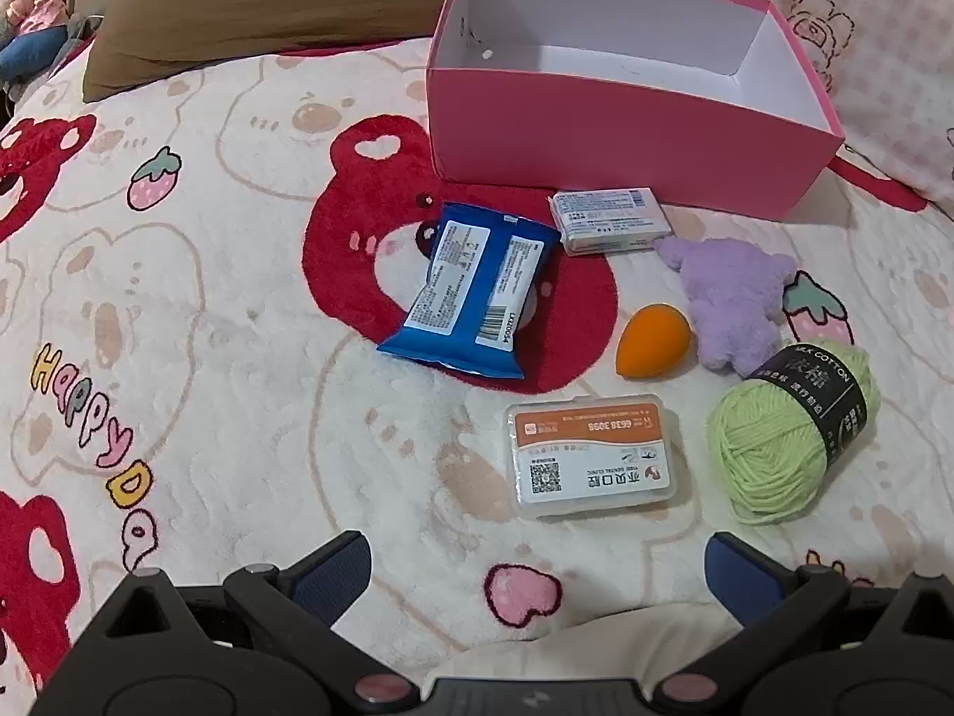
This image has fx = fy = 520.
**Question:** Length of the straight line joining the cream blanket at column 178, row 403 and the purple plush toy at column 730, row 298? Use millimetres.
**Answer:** ~365 mm.

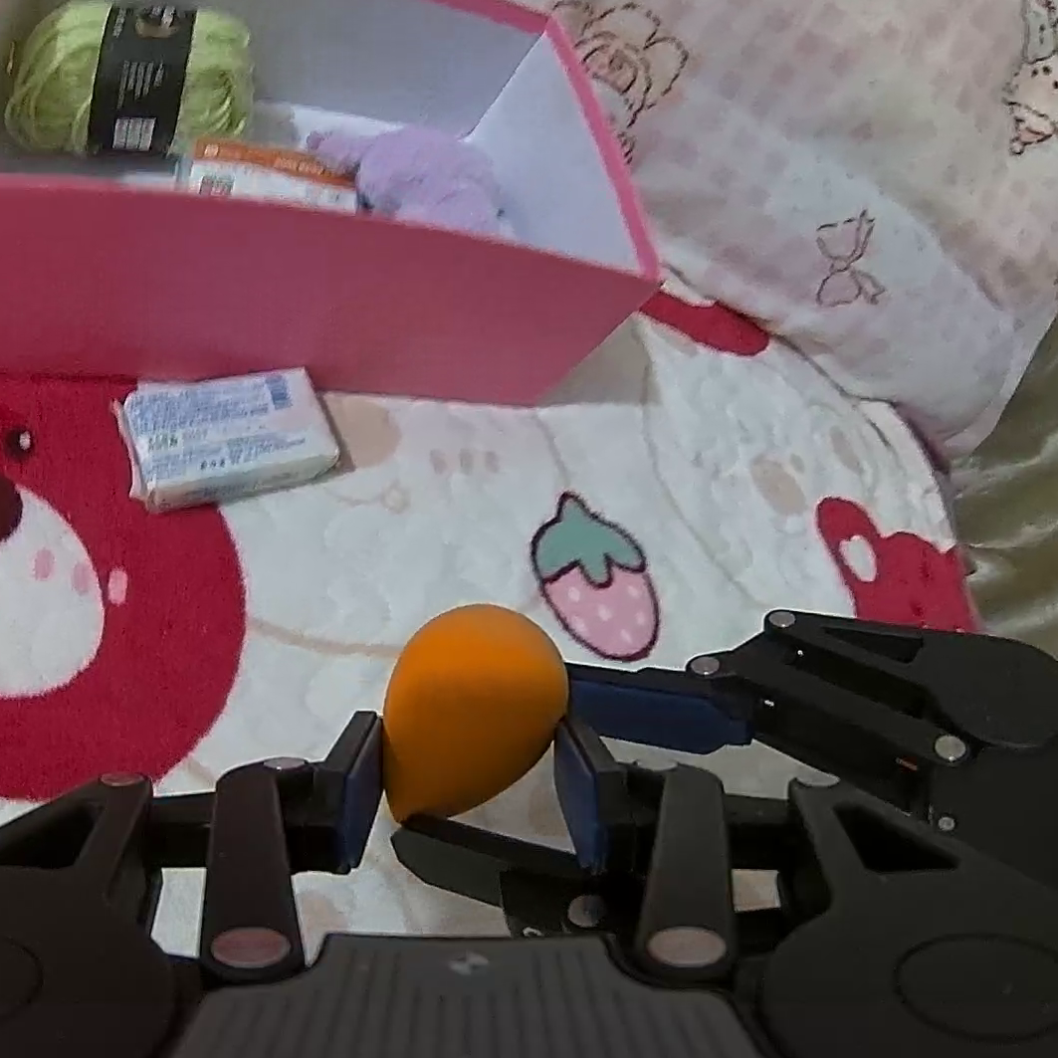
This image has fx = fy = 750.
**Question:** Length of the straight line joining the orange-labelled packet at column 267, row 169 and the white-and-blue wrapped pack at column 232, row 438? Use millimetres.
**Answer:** ~138 mm.

